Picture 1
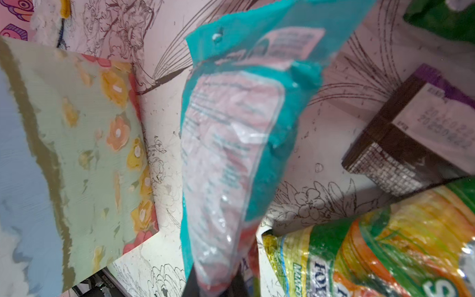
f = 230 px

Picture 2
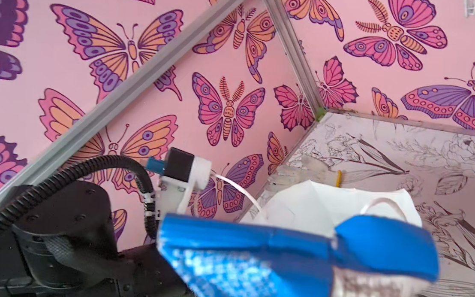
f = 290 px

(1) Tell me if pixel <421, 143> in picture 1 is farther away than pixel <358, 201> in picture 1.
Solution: Nope.
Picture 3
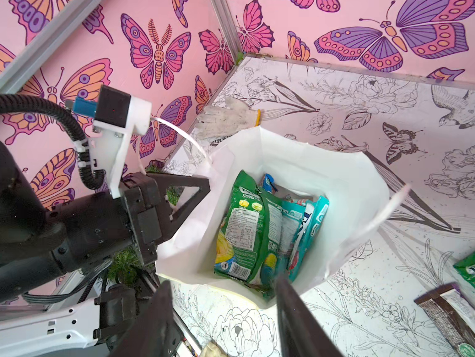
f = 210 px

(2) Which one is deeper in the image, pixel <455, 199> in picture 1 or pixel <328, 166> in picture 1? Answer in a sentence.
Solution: My answer is pixel <328, 166> in picture 1.
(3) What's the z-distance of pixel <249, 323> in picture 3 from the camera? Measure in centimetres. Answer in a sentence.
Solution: I'd estimate 42.5 cm.
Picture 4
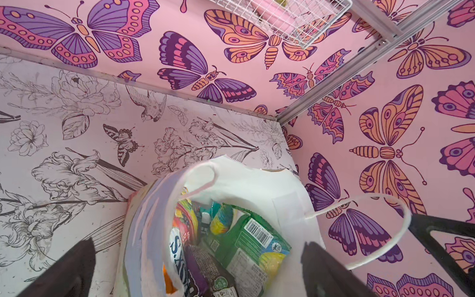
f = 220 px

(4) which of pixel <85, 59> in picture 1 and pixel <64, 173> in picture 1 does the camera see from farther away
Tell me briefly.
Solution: Pixel <85, 59> in picture 1, I'd say.
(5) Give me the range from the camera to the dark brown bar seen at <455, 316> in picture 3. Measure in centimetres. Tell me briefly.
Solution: Estimated at 33.0 cm.
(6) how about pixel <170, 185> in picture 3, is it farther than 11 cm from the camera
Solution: Yep.
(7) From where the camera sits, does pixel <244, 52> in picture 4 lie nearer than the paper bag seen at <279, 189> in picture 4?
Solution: Nope.
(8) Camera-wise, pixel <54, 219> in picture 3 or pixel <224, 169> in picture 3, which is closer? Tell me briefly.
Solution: Pixel <54, 219> in picture 3, I think.
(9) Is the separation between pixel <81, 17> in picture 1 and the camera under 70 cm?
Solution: Yep.
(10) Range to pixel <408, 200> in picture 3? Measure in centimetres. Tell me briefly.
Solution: About 42.1 cm.
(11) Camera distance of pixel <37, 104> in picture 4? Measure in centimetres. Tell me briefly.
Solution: 35.4 cm, roughly.
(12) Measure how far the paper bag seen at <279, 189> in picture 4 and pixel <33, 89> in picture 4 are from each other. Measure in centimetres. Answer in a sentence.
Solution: I get 48.1 cm.
